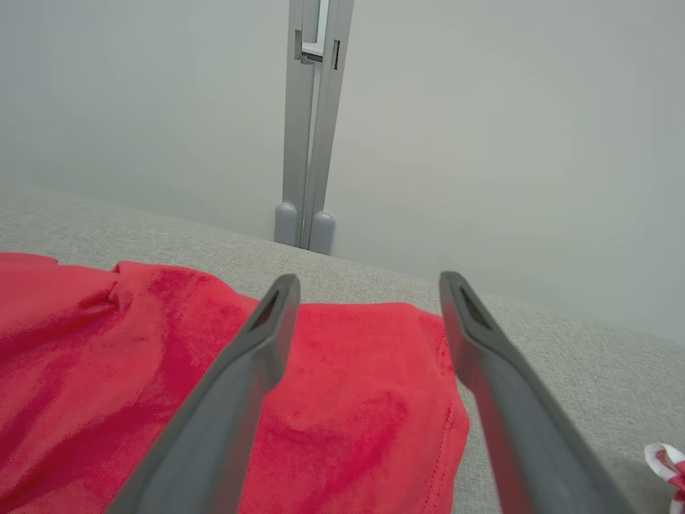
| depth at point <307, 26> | 45 cm |
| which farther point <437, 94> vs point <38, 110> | point <38, 110> |
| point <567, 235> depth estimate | 55 cm |
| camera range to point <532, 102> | 45 cm |
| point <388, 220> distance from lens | 61 cm |
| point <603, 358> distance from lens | 29 cm |
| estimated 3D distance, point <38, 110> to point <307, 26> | 51 cm |
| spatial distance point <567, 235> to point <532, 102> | 23 cm |
